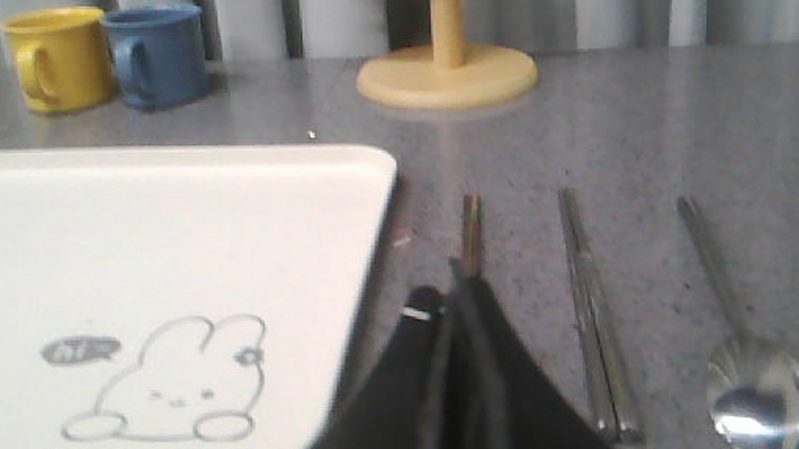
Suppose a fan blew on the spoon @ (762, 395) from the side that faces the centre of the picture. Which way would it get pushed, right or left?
right
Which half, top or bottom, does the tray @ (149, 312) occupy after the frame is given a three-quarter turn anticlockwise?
top
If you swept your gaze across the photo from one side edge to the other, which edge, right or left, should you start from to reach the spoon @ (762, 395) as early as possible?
right
